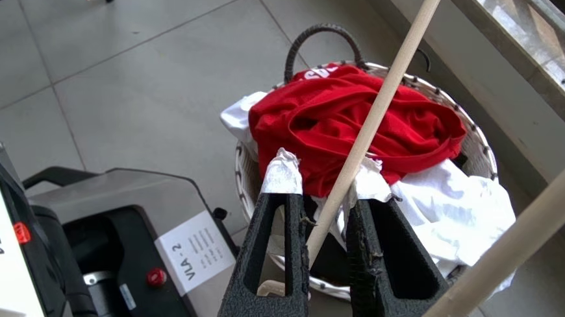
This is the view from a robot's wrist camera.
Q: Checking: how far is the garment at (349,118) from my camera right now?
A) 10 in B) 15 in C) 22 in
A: C
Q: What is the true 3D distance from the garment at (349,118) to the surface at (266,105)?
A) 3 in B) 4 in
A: B
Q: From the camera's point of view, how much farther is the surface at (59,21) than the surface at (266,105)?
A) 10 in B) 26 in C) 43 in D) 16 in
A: B
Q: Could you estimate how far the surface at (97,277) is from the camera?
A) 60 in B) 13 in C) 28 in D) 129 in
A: C
